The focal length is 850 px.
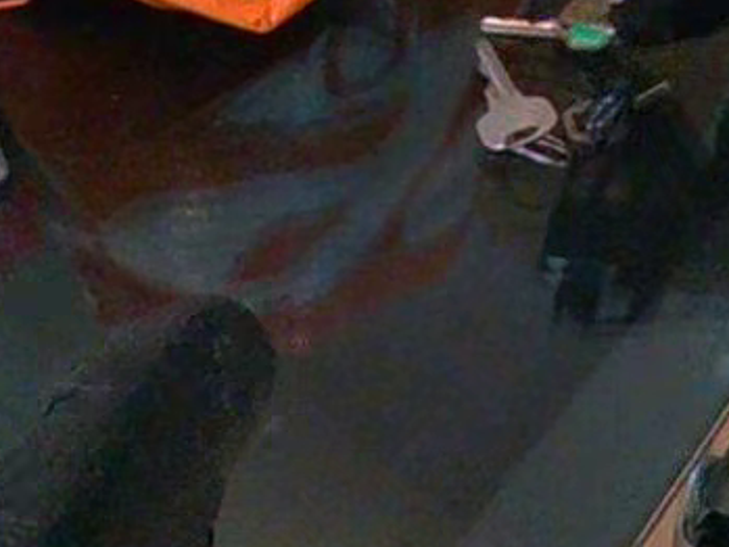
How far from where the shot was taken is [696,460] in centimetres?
25.0

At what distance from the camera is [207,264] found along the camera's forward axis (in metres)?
0.28

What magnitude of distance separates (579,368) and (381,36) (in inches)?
5.96

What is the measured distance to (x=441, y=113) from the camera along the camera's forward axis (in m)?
0.31

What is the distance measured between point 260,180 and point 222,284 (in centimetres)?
4.2

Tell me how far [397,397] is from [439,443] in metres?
0.02

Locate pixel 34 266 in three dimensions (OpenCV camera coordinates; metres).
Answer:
(-0.105, -0.002, 0.284)

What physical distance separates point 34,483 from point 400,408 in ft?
0.64

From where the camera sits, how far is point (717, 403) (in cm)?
25.5

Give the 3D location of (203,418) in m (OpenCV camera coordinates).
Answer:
(-0.015, 0.014, 0.085)

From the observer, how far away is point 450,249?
0.28 m

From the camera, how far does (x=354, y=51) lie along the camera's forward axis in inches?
12.86

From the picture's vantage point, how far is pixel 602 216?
28.8 cm

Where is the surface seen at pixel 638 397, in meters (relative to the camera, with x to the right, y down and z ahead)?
(0.085, 0.039, 0.257)

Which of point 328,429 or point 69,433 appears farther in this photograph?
point 328,429

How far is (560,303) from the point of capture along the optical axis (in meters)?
0.27

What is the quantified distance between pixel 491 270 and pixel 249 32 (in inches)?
5.34

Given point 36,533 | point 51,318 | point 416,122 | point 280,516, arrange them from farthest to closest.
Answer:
point 416,122
point 51,318
point 280,516
point 36,533

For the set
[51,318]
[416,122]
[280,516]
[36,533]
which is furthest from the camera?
[416,122]

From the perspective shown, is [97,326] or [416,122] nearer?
[97,326]

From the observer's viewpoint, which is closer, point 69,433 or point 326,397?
point 69,433

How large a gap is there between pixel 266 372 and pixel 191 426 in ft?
0.07

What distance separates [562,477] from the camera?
245 mm
